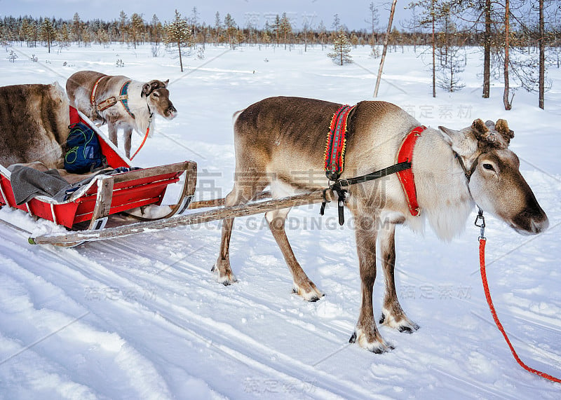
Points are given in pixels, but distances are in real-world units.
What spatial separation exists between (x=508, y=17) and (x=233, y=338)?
1480 centimetres

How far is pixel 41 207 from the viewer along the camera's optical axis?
4.39 m

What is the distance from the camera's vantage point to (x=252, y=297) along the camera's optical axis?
145 inches

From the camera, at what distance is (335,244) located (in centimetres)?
485

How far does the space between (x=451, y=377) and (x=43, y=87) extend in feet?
18.3

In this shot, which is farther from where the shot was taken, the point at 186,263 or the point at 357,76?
the point at 357,76

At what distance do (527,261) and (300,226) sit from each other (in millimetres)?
2452

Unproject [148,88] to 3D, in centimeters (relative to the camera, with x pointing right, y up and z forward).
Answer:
(-230, 194, 770)

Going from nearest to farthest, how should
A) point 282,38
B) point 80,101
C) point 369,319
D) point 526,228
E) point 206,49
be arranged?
point 526,228
point 369,319
point 80,101
point 206,49
point 282,38

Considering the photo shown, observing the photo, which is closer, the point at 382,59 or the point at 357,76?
the point at 382,59

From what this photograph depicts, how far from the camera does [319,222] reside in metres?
5.57

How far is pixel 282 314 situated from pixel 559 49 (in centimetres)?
4681

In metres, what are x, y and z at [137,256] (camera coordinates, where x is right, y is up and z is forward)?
(-1.39, -0.55, 4.31)

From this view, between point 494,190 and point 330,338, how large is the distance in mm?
1458

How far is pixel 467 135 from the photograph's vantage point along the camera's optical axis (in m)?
2.67

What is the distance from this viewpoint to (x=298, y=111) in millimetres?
3725

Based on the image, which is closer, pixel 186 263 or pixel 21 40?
pixel 186 263

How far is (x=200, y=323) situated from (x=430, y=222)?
177 cm

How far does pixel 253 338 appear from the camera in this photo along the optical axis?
3.00m

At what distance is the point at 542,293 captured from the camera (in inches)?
145

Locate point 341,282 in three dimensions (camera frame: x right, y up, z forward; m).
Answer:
(0.55, -0.74, 3.96)

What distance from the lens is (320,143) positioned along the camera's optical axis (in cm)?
343

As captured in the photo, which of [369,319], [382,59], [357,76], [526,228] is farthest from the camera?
[357,76]
